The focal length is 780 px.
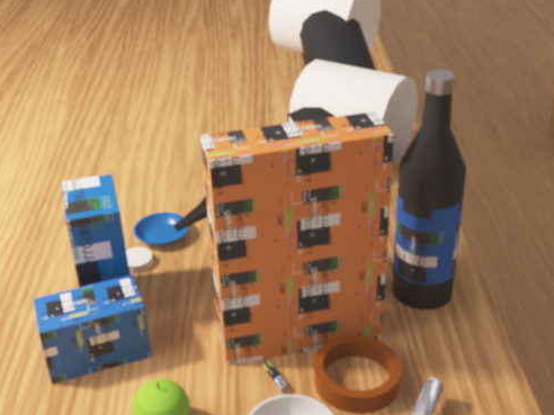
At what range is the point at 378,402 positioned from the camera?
84.9 cm

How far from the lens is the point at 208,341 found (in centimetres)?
95.1

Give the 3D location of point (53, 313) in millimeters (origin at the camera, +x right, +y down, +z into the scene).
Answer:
(-256, 121, 878)

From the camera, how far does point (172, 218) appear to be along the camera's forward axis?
1.157 meters

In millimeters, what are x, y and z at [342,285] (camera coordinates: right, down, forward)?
(74, 88, 890)

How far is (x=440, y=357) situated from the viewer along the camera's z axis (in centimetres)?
92.2

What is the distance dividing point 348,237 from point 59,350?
350 mm

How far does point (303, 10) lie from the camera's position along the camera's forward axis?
105.0 centimetres

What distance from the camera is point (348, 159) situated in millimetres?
801

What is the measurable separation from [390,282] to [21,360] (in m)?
0.478

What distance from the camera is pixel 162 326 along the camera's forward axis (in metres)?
0.974

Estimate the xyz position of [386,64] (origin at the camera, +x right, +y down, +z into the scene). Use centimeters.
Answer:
(23.0, -30.0, 164.3)

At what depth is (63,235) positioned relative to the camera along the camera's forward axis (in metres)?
1.148

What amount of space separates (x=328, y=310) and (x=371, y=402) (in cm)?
11.5

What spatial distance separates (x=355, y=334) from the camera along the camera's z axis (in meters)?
0.936

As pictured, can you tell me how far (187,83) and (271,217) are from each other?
2.774ft
